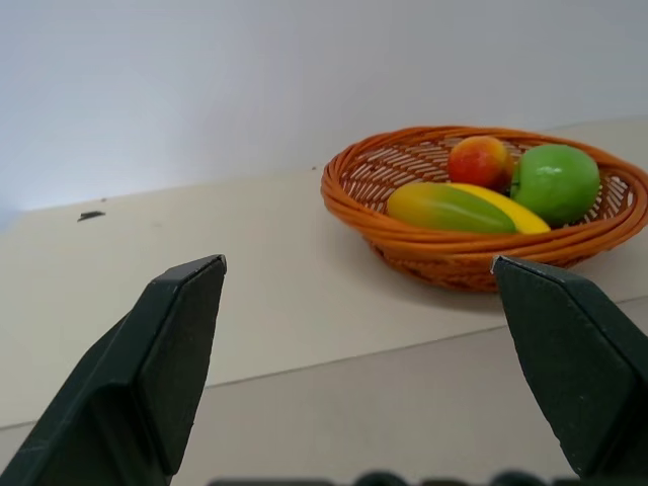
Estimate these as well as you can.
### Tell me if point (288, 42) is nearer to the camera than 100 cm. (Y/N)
Y

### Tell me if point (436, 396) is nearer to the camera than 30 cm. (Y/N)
Y

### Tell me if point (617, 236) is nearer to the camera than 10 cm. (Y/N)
N

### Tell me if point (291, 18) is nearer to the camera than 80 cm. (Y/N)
Y

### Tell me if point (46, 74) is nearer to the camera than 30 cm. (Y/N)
N

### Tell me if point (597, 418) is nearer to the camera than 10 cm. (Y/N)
Y

